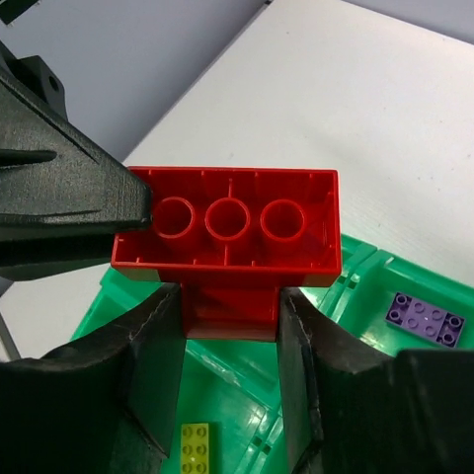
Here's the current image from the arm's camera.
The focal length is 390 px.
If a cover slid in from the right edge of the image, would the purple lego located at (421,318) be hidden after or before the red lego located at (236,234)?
before

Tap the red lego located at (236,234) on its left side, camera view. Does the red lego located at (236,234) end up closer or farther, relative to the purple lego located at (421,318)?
closer

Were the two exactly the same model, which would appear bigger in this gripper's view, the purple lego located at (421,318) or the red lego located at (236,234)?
the red lego

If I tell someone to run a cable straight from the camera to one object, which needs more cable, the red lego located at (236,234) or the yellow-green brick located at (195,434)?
the yellow-green brick

